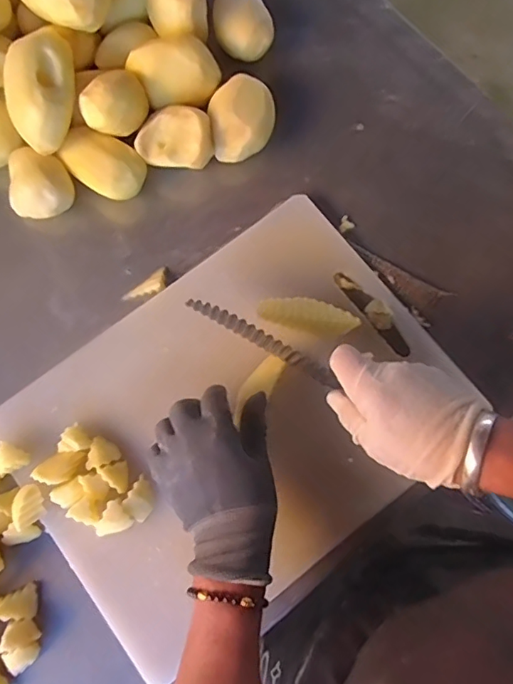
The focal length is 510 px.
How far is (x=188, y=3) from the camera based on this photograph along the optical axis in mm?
496

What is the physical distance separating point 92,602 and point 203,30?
1.825ft

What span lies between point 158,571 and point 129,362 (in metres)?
0.184

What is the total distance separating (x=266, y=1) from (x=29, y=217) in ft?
1.130

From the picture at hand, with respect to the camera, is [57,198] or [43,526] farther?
[57,198]

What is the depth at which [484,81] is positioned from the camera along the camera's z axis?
1.238 m

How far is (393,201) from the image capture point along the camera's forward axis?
549mm

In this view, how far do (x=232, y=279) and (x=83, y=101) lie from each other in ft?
0.724

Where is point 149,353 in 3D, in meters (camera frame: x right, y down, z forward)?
(-0.098, 0.011, 0.455)

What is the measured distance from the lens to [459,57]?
121.5 cm

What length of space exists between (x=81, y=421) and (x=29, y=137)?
277mm

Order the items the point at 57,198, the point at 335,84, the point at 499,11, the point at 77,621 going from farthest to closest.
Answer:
1. the point at 499,11
2. the point at 335,84
3. the point at 57,198
4. the point at 77,621

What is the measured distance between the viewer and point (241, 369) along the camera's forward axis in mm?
447

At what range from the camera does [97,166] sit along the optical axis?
1.601 feet

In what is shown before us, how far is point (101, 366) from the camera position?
1.505ft

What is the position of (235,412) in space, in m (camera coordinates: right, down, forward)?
(-0.019, 0.062, 0.443)

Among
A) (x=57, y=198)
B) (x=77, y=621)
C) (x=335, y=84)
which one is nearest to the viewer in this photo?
(x=77, y=621)

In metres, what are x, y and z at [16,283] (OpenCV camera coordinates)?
(-0.259, -0.063, 0.532)

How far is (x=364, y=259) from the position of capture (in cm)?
50.7

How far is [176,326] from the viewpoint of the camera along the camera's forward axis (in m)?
0.450

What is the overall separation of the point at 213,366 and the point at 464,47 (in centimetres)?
115.4

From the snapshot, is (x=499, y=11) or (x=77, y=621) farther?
(x=499, y=11)

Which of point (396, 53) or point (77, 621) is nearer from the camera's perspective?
point (77, 621)
